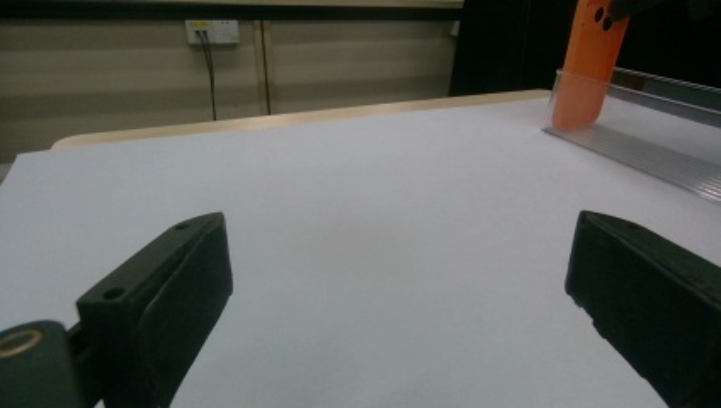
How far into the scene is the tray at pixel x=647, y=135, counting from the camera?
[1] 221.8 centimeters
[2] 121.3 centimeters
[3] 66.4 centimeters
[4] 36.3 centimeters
4

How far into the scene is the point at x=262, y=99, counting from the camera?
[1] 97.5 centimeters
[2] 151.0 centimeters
2

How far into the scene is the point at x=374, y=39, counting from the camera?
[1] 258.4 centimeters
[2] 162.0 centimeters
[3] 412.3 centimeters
2

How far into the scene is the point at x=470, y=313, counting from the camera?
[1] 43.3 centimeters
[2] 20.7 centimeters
2

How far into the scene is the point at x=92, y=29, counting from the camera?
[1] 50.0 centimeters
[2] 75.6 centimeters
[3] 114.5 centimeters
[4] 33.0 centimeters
3

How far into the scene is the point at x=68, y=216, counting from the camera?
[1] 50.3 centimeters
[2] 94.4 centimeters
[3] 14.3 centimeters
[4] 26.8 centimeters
4

